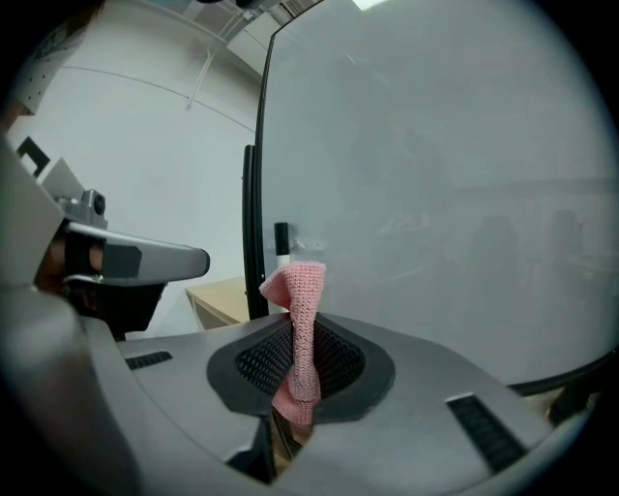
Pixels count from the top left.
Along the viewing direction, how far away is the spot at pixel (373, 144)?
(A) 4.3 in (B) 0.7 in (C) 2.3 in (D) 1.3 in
A

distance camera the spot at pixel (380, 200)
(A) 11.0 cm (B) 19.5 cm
A

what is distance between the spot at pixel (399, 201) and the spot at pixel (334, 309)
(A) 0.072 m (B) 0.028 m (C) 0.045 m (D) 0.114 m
D

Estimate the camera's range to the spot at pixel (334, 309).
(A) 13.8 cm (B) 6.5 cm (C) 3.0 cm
A

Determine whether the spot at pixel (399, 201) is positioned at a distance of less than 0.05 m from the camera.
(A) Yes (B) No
B

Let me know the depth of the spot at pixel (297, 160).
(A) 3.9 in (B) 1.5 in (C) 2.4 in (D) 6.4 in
D

